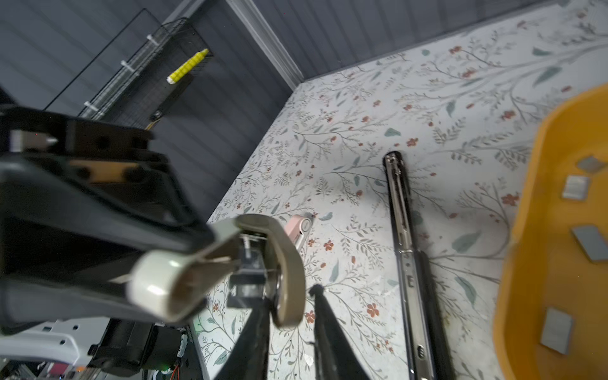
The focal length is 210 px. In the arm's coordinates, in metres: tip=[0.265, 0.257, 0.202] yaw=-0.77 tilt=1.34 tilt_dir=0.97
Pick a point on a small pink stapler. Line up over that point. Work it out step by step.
Small pink stapler: at (298, 226)
Going straight down, the gripper lands at: (290, 306)
Gap right in the image ≈ -0.107 m (measured parallel to the ground, though from here the point appears right of the landing spot)
Gap up in the image ≈ 0.185 m
Image right, in the arm's axes = (cos(yaw), sin(yaw)) = (cos(-0.77), sin(-0.77)) = (0.718, -0.696)
Image up, in the arm's axes = (-sin(yaw), cos(yaw)) = (0.696, 0.718)
Move = gap right × image right + gap up × image up = -0.107 × (0.718, -0.696) + 0.185 × (0.696, 0.718) = (0.052, 0.207) m
Target = tip + move = (0.265, 0.257) + (0.052, 0.207) = (0.317, 0.464) m
Distance to move = √(0.052² + 0.207²) = 0.213 m
Already lined up (within 0.02 m)? 0.213 ≥ 0.02, so no
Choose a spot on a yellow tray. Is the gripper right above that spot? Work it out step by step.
Yellow tray: at (537, 290)
Going straight down, the gripper lands at: (290, 306)
Gap right in the image ≈ 0.113 m
Gap up in the image ≈ 0.033 m
Image right, in the arm's axes = (cos(yaw), sin(yaw)) = (cos(-0.77), sin(-0.77)) = (0.718, -0.696)
Image up, in the arm's axes = (-sin(yaw), cos(yaw)) = (0.696, 0.718)
Move = gap right × image right + gap up × image up = 0.113 × (0.718, -0.696) + 0.033 × (0.696, 0.718) = (0.104, -0.055) m
Target = tip + move = (0.265, 0.257) + (0.104, -0.055) = (0.369, 0.202) m
Distance to move = √(0.104² + (-0.055)²) = 0.118 m
Lined up (within 0.02 m)? 0.118 ≥ 0.02, so no
